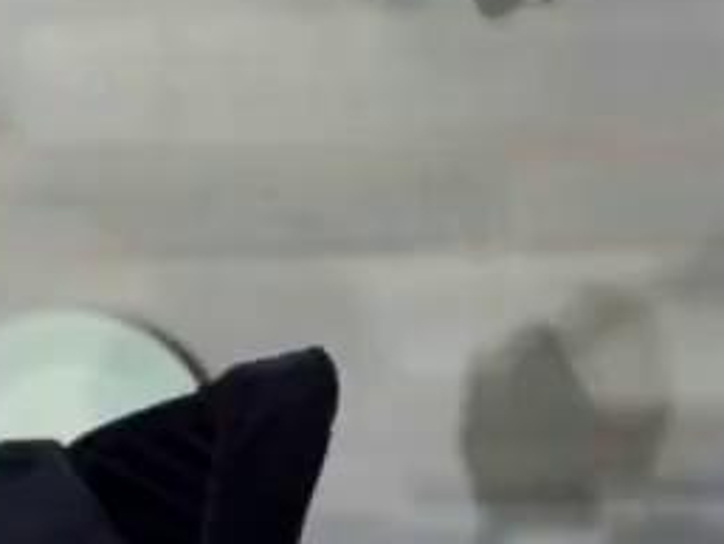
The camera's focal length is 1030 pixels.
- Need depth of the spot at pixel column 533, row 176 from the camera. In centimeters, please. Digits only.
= 36.5
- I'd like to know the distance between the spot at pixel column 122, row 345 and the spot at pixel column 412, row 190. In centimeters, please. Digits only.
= 12.1
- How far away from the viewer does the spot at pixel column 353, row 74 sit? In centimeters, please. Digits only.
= 38.6
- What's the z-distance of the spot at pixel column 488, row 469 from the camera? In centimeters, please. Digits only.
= 36.2
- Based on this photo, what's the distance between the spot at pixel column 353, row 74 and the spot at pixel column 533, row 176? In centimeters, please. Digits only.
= 7.7
